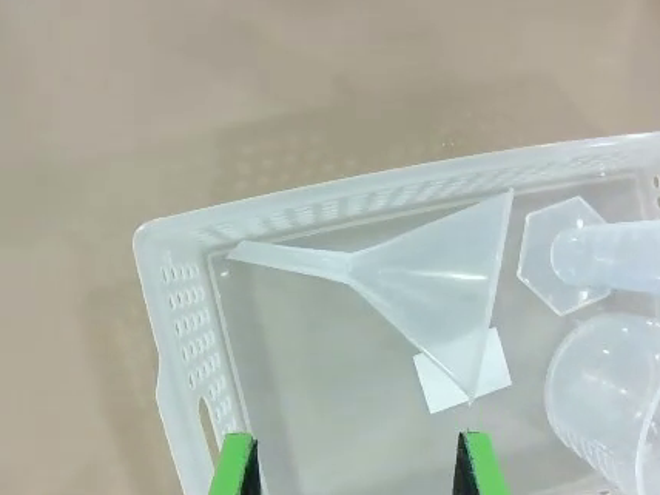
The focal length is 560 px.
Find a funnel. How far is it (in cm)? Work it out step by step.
Position in the image: (429, 278)
Edge pixels: (232, 250), (494, 296)
Apparent size = sqrt((494 - 232)^2 + (296 - 250)^2) = 266 px
Actual size ≈ 14.3 cm
Depth = focal length * actual size / apparent size = 560 * 14.3 / 266 = 30.1 cm
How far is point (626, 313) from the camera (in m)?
0.291
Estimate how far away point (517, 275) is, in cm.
29.7
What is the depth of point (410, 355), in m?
0.301
